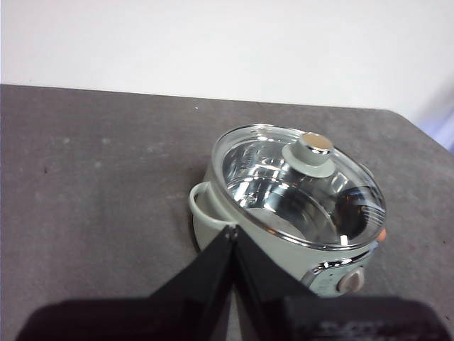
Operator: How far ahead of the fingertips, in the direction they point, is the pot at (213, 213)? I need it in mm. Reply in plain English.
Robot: 223 millimetres ahead.
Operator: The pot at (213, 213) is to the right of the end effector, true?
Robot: Nope
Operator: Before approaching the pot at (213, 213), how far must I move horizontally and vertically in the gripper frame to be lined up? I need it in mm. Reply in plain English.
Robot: Shift 23 millimetres to the left and 108 millimetres down.
